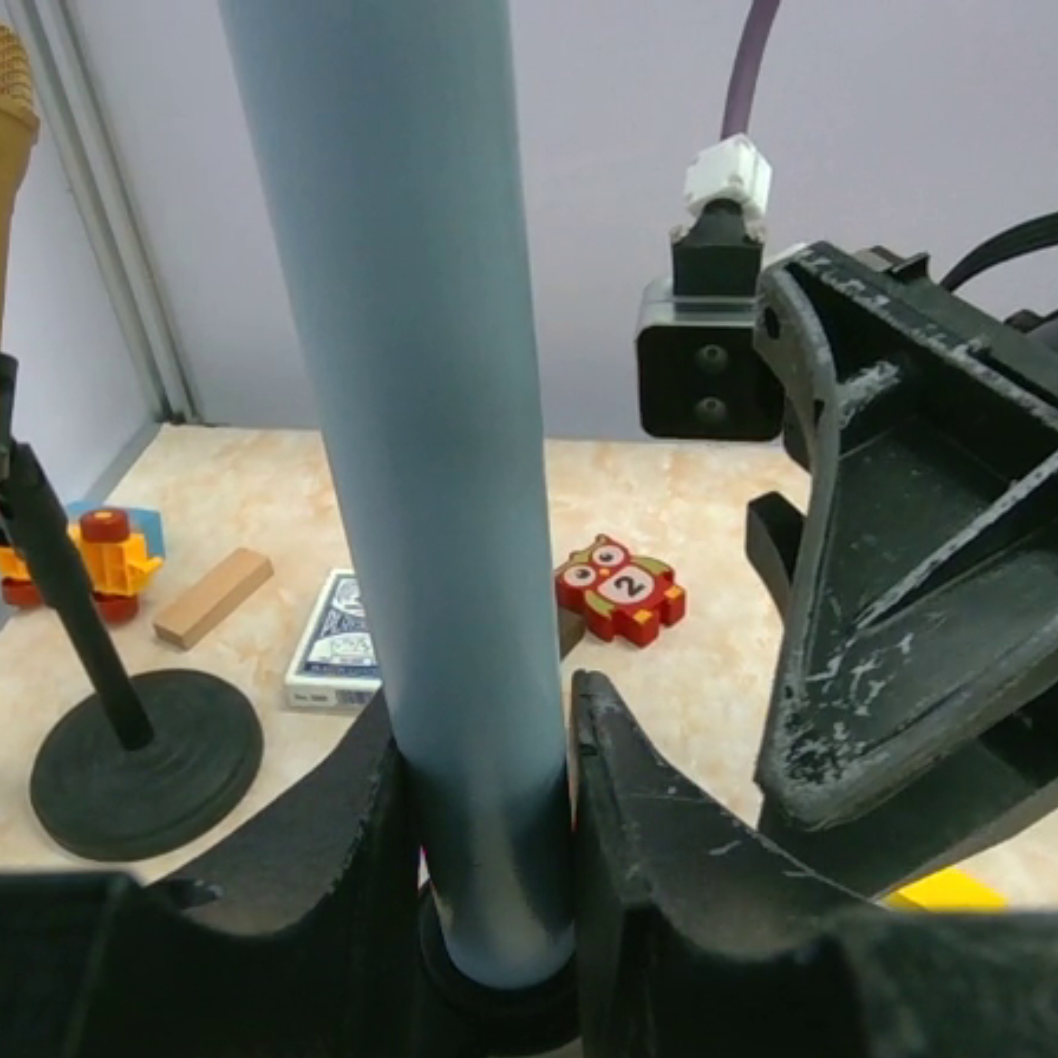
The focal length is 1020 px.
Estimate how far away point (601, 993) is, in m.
0.100
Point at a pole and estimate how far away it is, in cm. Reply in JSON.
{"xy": [393, 355], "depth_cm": 7.7}
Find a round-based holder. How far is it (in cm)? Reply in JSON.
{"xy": [145, 768], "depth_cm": 48.8}
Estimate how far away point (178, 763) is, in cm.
49.2
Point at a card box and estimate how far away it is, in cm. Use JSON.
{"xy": [334, 638], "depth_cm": 54.7}
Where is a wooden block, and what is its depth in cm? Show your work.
Position in the image: (209, 598)
Endpoints: (163, 640), (261, 554)
Size in pixels = √((261 − 163)² + (640 − 554)²) = 130 px
True size ≈ 7.9 cm
Distance = focal length × true size / size in pixels = 1020 × 7.9 / 130 = 62.0 cm
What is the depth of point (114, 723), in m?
0.484
